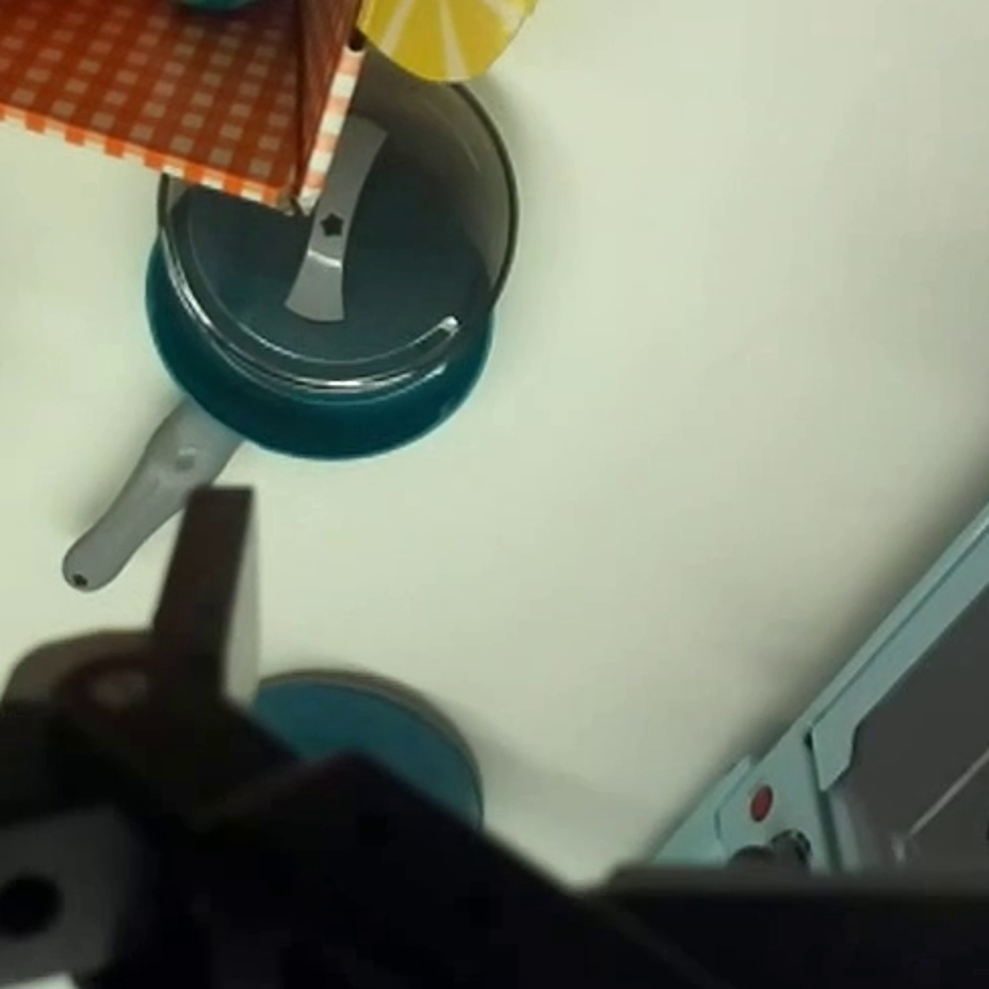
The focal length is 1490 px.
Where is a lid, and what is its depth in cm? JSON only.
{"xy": [333, 296], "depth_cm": 46.2}
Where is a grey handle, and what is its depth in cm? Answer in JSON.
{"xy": [189, 448], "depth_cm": 51.2}
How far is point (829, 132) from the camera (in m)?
0.456
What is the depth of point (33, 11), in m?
0.414
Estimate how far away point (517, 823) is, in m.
0.617
